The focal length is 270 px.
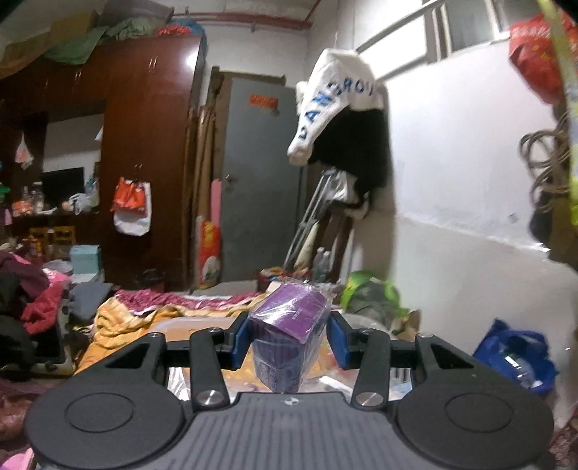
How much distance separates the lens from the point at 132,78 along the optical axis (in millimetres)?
1618

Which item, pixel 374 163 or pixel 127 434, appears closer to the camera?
pixel 127 434

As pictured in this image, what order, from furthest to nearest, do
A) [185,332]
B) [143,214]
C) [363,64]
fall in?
[143,214] > [363,64] > [185,332]

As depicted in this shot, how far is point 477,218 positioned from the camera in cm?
69.8

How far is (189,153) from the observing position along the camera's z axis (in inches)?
82.37

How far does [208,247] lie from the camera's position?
7.843 ft

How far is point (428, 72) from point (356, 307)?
103.6cm

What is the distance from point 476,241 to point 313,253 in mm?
1150

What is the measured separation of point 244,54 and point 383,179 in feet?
7.51

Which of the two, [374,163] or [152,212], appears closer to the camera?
[374,163]

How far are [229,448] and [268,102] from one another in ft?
8.86

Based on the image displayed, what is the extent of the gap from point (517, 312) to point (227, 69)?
3.01 meters

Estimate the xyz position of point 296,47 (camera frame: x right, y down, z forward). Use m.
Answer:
(0.083, -2.322, 2.335)

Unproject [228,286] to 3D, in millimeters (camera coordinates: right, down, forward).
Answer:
(-585, 280, 2547)

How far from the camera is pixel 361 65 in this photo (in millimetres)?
1052

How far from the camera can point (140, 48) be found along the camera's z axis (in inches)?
60.24

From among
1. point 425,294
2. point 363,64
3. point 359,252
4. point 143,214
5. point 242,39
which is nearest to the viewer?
point 425,294

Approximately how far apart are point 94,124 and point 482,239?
323.2cm

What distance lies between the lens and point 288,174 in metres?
2.55

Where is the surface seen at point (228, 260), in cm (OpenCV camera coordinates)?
(-58.9, 3.4, 259.1)

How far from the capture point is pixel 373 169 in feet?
3.76

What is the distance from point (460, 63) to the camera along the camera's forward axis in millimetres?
646
